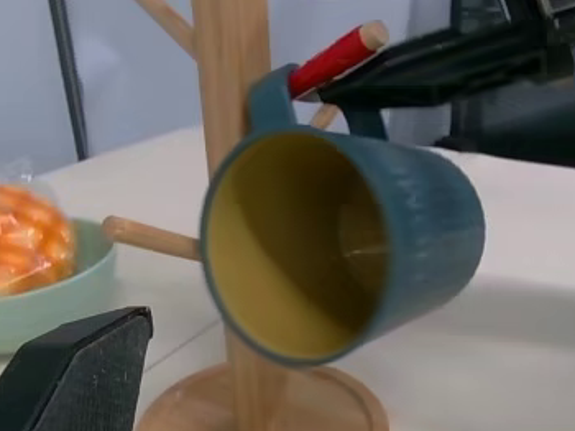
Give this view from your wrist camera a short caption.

Blue mug at a wooden mug tree

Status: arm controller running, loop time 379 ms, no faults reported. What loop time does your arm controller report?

379 ms

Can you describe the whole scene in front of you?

A blue mug with a yellow inside is tilted on its side by a wooden stand with pegs, and a black gripper reaches in near its handle. On the left, a pale green bowl holds something orange in clear plastic. They are on a white surface, with a pale wall behind.

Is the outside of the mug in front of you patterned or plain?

Plain blue

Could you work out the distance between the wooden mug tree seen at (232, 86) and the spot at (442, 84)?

7.6 centimeters or so.

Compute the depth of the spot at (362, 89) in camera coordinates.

The depth is 23.2 centimeters.

